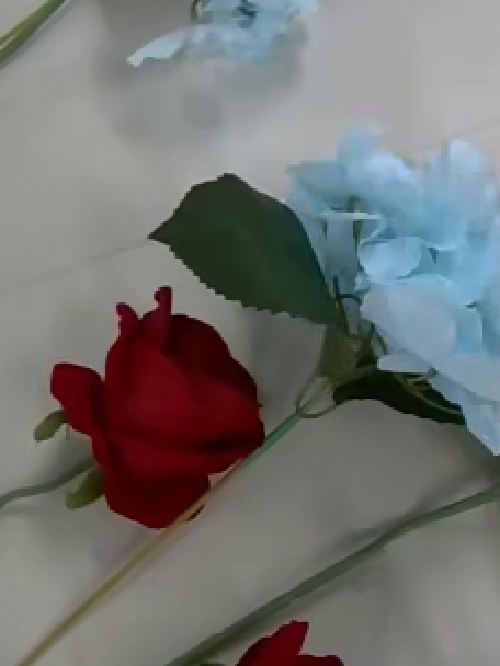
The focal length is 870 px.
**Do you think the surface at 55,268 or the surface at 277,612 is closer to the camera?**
The surface at 277,612.

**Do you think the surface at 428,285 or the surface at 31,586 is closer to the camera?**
The surface at 428,285.

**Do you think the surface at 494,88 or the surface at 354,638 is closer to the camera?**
The surface at 354,638.

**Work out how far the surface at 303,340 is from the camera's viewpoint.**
41.5 centimetres.

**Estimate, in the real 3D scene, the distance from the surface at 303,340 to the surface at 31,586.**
16.8 centimetres.

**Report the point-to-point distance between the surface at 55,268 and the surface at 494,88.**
25.3 centimetres.

